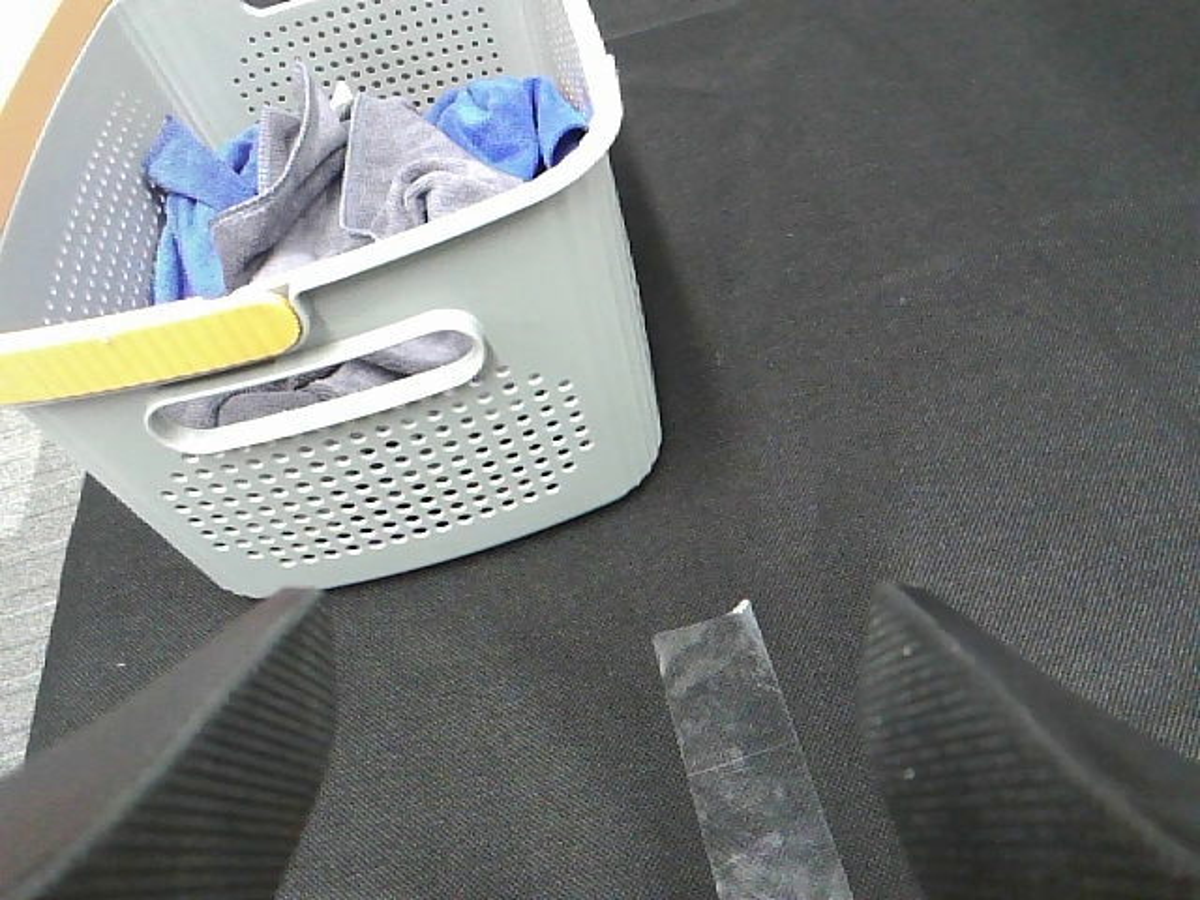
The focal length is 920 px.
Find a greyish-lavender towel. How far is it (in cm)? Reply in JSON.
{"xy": [359, 179], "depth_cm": 46.3}
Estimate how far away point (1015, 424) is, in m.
0.423
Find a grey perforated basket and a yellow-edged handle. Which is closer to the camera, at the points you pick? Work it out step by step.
Grey perforated basket: at (469, 469), depth: about 38.2 cm
Yellow-edged handle: at (150, 355), depth: about 29.8 cm
Comparison: 29.8 < 38.2
Closer to the camera: yellow-edged handle
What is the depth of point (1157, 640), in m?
0.352
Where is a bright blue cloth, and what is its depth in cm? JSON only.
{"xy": [497, 115], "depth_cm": 51.2}
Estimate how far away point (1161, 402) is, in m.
0.416
